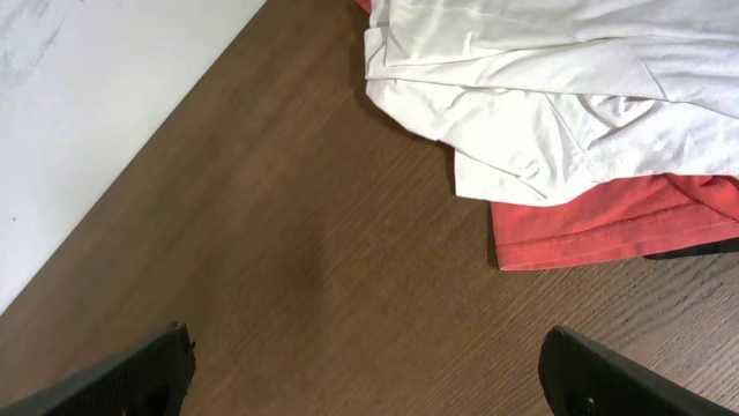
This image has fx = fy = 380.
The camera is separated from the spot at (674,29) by 0.221 metres.
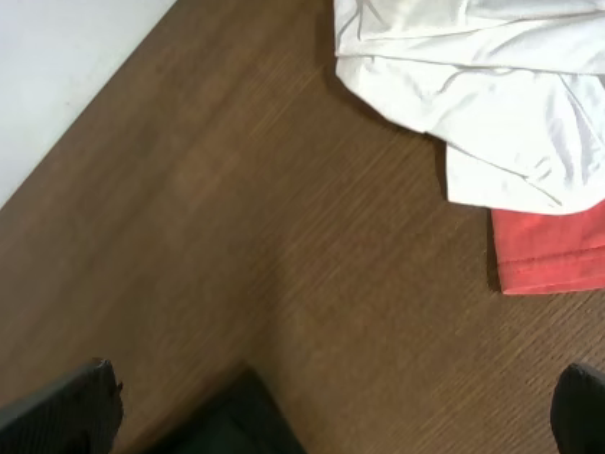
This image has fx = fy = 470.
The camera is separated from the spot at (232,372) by 0.302 metres.
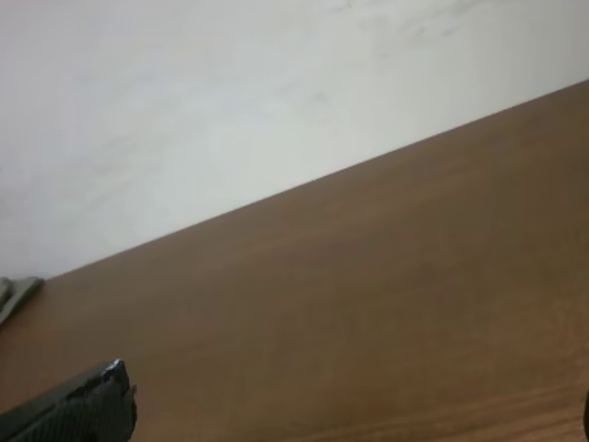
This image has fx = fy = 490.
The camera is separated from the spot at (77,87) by 0.636 metres.
